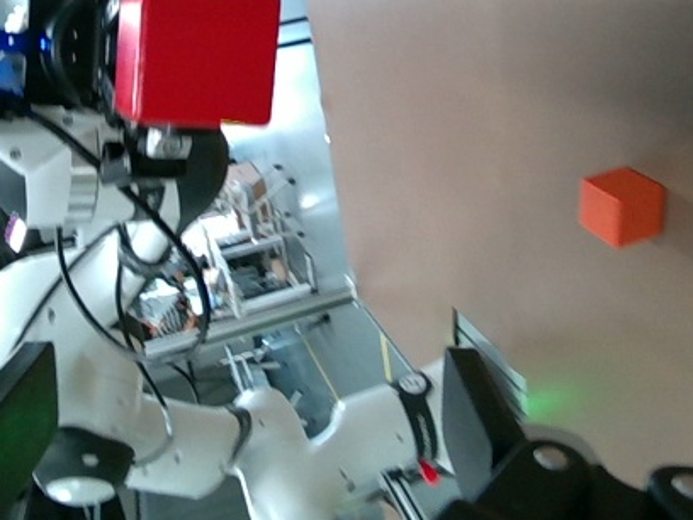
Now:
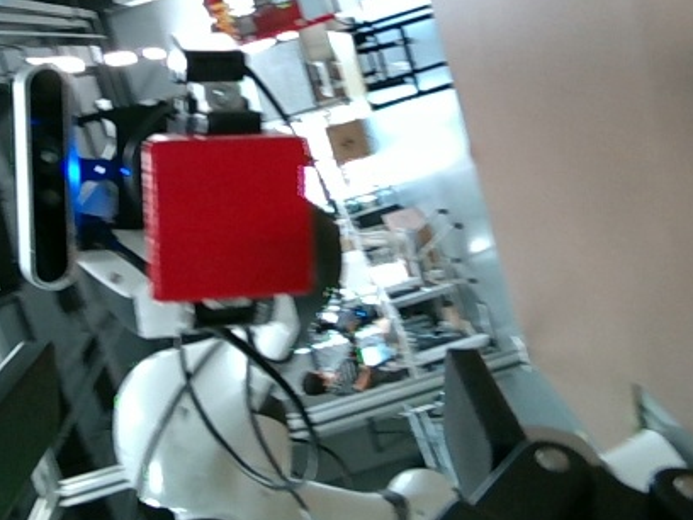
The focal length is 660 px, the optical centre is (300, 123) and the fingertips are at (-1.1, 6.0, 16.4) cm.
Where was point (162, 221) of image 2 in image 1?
[149, 49]
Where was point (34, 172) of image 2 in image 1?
out of view
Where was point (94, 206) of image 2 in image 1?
[1, 78]
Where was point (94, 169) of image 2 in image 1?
[6, 40]
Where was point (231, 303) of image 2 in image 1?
[175, 149]
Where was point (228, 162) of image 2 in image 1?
[215, 4]
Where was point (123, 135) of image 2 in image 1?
[40, 9]
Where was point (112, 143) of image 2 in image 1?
[24, 18]
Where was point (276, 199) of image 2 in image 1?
[252, 44]
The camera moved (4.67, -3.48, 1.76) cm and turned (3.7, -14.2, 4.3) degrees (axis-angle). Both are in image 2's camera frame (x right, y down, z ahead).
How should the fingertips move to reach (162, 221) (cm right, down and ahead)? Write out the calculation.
In image 1: (149, 49)
Lens distortion: small
Corrected for the turn = (149, 49) rotated by (-3.7, 14.2, -4.3) degrees = (312, 99)
Disparity in x = 312 − 162 = 150 px
Pixels from centre = 312 − 300 = 12 px
Depth = (focal length × move right − pixels from centre × move ahead) / disparity = (660 × 4.67 − 12 × 1.76) / 150 = (3082.2 − 21.12) / 150 = 3061.08 / 150 = 20.4 cm
Right of the camera = (x − centre x) × depth / focal length = (162 − 300) × 20.4 / 660 = -4.3 cm
Down from the camera = (y − centre y) × depth / focal length = (221 − 123) × 20.4 / 660 = 3.0 cm
From the fingertips = (right, down, depth) − fingertips = (-4.3, 3.0, 20.4) − (-1.1, 6.0, 16.4) = (-3.2, -3.0, 4.0) cm
Between the fingers? no
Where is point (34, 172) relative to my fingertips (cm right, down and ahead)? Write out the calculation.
In image 1: out of view, so can't triangulate
Depth by eye ≈ 34.8 cm
Right of the camera = (x − centre x) × depth / focal length = (34 − 300) × 34.8 / 660 = -14.0 cm
Down from the camera = (y − centre y) × depth / focal length = (172 − 123) × 34.8 / 660 = 2.6 cm
From the fingertips = (right, down, depth) − fingertips = (-14.0, 2.6, 34.8) − (-1.1, 6.0, 16.4) = (-12.9, -3.4, 18.4) cm
Between the fingers? no
